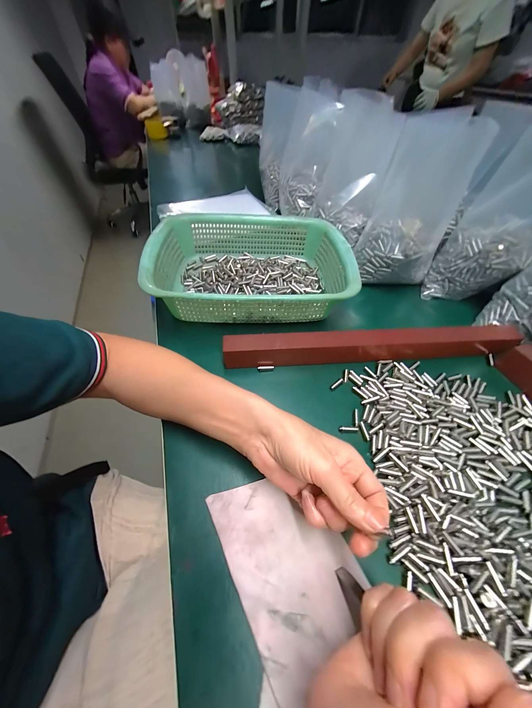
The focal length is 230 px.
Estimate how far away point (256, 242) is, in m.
0.336
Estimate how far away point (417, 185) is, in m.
0.310
